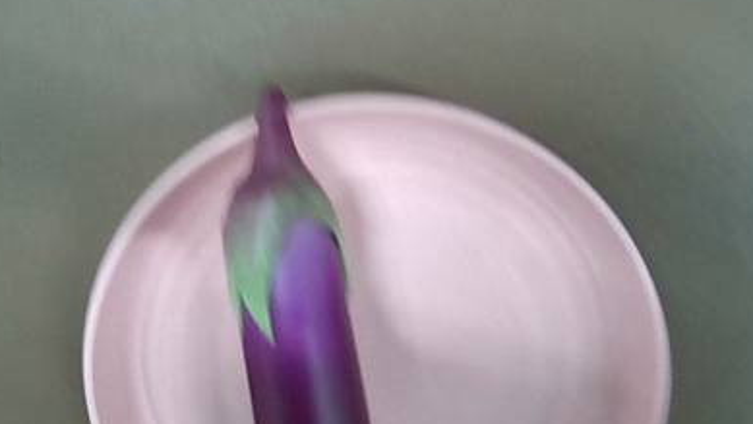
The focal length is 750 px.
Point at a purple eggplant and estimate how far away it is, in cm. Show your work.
Location: (283, 242)
Endpoints: (251, 393), (360, 382)
Span in the image = √((360 - 251)² + (393 - 382)²) = 110 px
Actual span ≈ 3.4 cm
Distance from the camera = focal length · actual span / span in the image = 750 · 3.4 / 110 = 23.2 cm
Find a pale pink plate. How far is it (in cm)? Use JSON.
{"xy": [512, 333], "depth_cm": 26.7}
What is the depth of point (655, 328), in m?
0.248
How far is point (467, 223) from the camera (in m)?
0.256
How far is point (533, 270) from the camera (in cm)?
25.9
